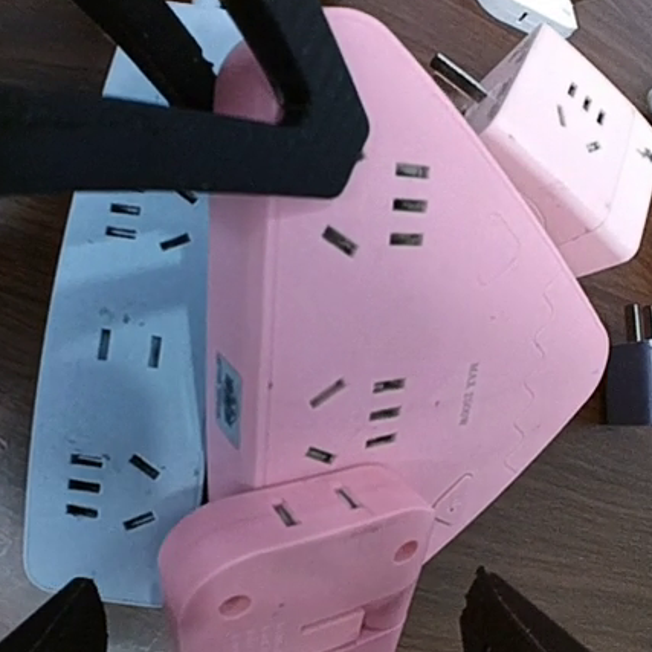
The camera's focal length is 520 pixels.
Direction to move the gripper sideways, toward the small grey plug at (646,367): right.
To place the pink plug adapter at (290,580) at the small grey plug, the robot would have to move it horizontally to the right in the image.
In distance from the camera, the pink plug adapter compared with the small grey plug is closer.
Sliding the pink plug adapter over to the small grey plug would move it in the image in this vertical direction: up.
